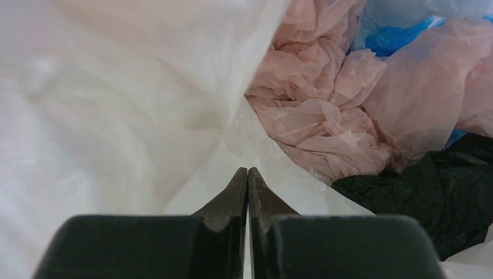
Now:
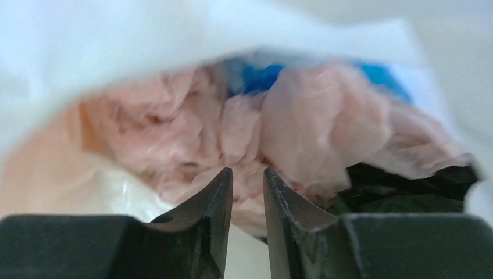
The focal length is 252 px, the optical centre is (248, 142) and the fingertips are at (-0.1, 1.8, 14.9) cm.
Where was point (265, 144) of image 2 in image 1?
[373, 95]
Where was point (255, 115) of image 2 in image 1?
[382, 63]
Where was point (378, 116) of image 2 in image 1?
out of view
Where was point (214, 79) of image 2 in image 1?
[348, 31]
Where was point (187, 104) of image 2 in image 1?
[320, 43]
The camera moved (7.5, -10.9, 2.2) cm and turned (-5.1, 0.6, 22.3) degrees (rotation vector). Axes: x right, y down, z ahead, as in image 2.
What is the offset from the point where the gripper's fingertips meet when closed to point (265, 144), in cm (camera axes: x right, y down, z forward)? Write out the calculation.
In image 1: (373, 95)
Lens distortion: small
Without the rotation = (373, 95) rotated by (5.1, -0.6, -22.3) degrees = (341, 27)
Disparity in y = 27 - 144 = -117 px
Pixels from centre = 27 - 142 = -115 px
Depth = (focal length · move down - pixels from centre · move ahead) / disparity = (252 · (-10.9) - (-115) · 2.2) / (-117) = (-2746.8 - (-253)) / (-117) = -2493.8 / (-117) = 21.3 cm
Right of the camera = (x - centre x) · depth / focal length = (265 - 248) · 21.3 / 252 = 1.4 cm
Down from the camera = (y - centre y) · depth / focal length = (144 - 142) · 21.3 / 252 = 0.2 cm
From the fingertips = (right, down, depth) - fingertips = (1.4, 0.2, 21.3) - (-0.1, 1.8, 14.9) = (1.5, -1.6, 6.4) cm
Between the fingers? no
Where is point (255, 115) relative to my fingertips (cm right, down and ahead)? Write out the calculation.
In image 1: (382, 63)
Lens distortion: small
Without the rotation = (382, 63) rotated by (5.1, -0.6, -22.3) degrees = (338, -8)
Disparity in y = -8 - 115 = -123 px
Pixels from centre = -8 - 142 = -150 px
Depth = (focal length · move down - pixels from centre · move ahead) / disparity = (252 · (-10.9) - (-150) · 2.2) / (-123) = (-2746.8 - (-330)) / (-123) = -2416.8 / (-123) = 19.6 cm
Right of the camera = (x - centre x) · depth / focal length = (255 - 248) · 19.6 / 252 = 0.5 cm
Down from the camera = (y - centre y) · depth / focal length = (115 - 142) · 19.6 / 252 = -2.1 cm
From the fingertips = (right, down, depth) - fingertips = (0.5, -2.1, 19.6) - (-0.1, 1.8, 14.9) = (0.6, -3.9, 4.7) cm
Between the fingers? no
